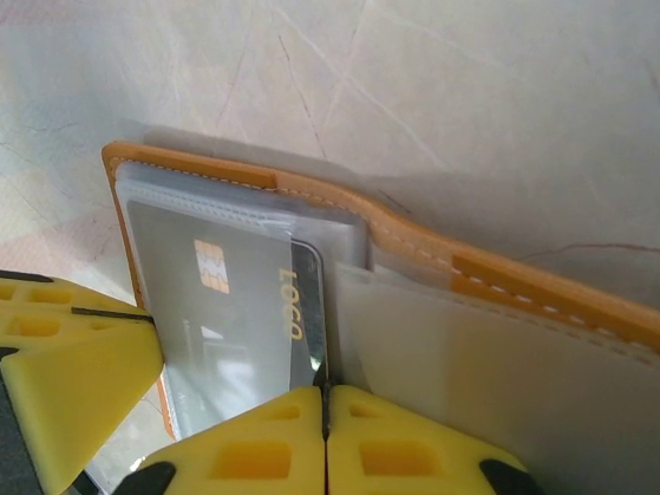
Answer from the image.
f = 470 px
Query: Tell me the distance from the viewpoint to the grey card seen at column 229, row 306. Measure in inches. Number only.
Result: 4.0
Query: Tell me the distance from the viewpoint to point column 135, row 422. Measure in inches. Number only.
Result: 8.4
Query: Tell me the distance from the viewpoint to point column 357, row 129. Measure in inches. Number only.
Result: 3.0
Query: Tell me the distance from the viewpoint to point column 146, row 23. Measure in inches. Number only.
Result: 3.9
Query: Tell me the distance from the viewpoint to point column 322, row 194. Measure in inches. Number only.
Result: 3.3
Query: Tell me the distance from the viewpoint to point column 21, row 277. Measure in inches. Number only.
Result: 5.0
